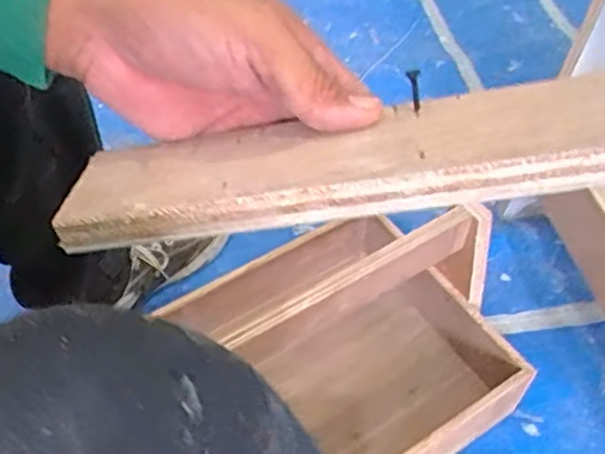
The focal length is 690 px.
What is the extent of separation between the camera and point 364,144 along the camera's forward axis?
305 millimetres

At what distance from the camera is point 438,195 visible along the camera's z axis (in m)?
0.281

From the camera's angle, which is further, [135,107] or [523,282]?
[523,282]

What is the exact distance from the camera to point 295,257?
778mm

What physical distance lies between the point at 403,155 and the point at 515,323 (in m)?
0.580

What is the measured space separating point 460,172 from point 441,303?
1.656 feet

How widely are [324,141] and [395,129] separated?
0.032m

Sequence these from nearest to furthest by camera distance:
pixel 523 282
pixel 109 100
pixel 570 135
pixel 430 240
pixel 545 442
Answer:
pixel 570 135 < pixel 109 100 < pixel 430 240 < pixel 545 442 < pixel 523 282

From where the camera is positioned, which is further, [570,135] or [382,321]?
[382,321]

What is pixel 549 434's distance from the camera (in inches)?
28.91

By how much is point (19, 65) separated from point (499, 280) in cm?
67.5

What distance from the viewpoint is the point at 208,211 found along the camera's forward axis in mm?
295

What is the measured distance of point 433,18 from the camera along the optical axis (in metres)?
1.135

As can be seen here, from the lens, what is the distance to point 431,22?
112.9cm

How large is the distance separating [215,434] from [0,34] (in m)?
0.209

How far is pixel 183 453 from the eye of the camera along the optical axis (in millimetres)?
187

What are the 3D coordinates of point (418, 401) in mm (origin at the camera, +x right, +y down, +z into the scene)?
(123, 185, 738)

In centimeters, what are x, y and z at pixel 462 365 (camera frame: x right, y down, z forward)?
(17.4, 15.1, 75.7)

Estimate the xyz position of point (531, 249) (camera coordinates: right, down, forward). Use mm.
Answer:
(285, 28, 873)

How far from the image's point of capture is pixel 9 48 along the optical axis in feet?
1.000

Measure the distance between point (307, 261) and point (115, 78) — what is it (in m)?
0.511

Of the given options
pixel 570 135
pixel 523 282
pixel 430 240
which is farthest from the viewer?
pixel 523 282

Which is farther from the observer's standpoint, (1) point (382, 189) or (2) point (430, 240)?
(2) point (430, 240)
